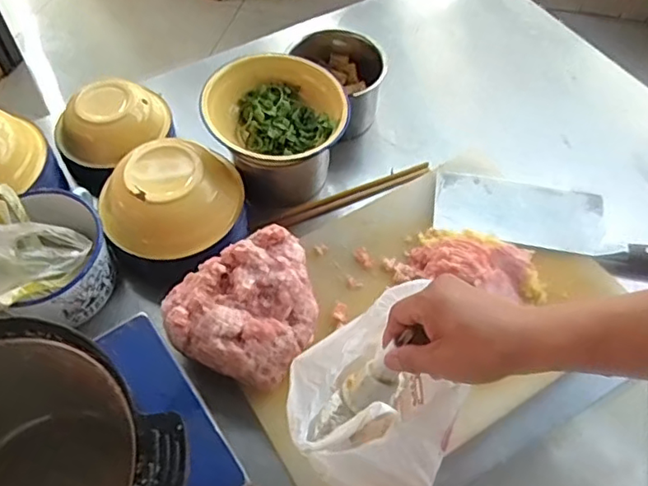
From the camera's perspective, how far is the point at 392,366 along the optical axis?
50.6cm

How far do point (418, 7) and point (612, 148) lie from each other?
1.481 ft

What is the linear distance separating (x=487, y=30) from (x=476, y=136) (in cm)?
29.0

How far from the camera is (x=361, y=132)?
925mm

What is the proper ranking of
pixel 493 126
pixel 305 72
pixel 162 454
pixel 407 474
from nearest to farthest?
pixel 162 454, pixel 407 474, pixel 305 72, pixel 493 126

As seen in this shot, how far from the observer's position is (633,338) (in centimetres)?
41.8

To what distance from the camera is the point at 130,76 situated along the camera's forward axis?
8.552 feet

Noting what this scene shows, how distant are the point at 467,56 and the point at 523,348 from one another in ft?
2.411

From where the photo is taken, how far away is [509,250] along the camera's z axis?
0.753 m

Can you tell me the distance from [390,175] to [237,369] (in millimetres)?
391

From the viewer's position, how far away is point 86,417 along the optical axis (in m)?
0.563

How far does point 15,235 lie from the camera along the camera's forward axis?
64.6cm

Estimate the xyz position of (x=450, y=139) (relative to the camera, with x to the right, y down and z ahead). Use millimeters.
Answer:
(195, -160, 914)

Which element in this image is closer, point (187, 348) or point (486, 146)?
point (187, 348)

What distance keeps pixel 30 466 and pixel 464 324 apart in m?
0.421

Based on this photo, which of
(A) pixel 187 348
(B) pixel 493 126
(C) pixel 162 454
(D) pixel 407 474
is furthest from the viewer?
(B) pixel 493 126

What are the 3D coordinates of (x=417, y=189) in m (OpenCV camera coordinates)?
(0.135, -0.078, 0.861)

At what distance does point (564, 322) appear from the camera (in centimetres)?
43.4

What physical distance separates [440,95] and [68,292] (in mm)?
645

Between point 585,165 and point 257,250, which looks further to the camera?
point 585,165

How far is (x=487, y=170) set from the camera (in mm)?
857

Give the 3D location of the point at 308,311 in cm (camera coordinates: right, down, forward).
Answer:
(-1.9, 8.0, 68.2)

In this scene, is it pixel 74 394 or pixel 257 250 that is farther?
pixel 257 250
